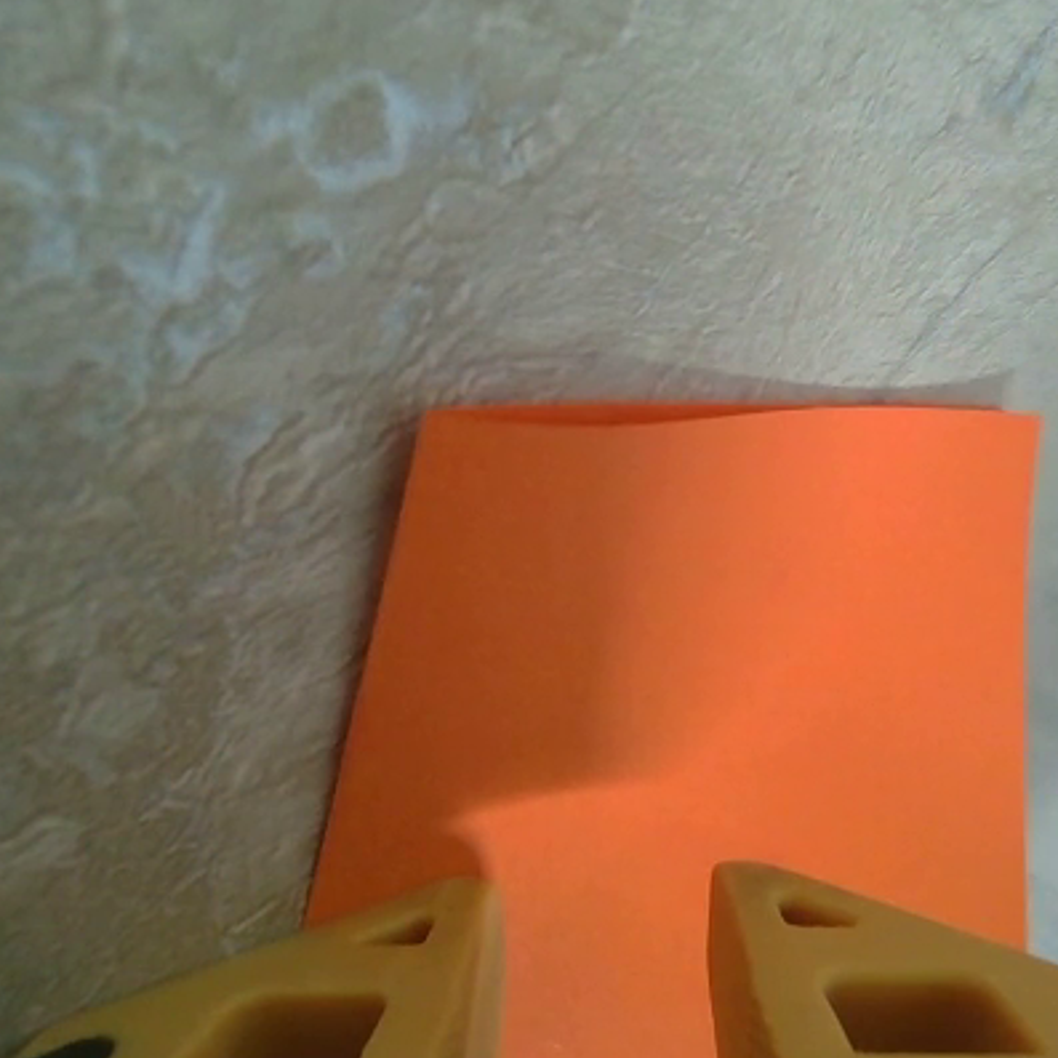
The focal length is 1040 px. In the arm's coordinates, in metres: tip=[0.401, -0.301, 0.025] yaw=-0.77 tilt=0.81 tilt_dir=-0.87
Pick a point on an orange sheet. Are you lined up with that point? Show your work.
Orange sheet: at (683, 638)
Spot straight below the gripper: (547, 873)
Error right in the picture ≈ 0.018 m
Error up in the picture ≈ 0.019 m
Picture right, in the arm's axes = (cos(yaw), sin(yaw)) = (cos(-0.77), sin(-0.77)) = (0.718, -0.696)
Picture up, in the arm's axes = (-sin(yaw), cos(yaw)) = (0.696, 0.718)
Move = error right * picture right + error up * picture up = 0.018 * (0.718, -0.696) + 0.019 * (0.696, 0.718) = (0.026, 0.001) m
Target = tip + move = (0.401, -0.301) + (0.026, 0.001) = (0.427, -0.300) m
Length of the move = sqrt(0.026^2 + 0.001^2) = 0.026 m
Lined up (within 0.02 m)? 0.026 >= 0.02, so no
